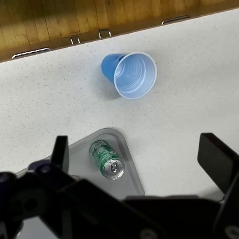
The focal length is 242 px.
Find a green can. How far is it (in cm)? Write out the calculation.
Location: (107, 159)
Opposite edges: (97, 166), (117, 153)
Size in the image = √((117 - 97)² + (166 - 153)²) = 24 px
True size ≈ 5.4 cm
Depth = focal length × true size / size in the image = 242 × 5.4 / 24 = 54.5 cm
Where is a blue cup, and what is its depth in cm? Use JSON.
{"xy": [130, 76], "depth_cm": 54.5}
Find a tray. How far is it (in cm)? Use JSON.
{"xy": [128, 155], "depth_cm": 66.2}
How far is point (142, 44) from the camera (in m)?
0.578
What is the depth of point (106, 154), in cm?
54.9
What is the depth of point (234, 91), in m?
0.712
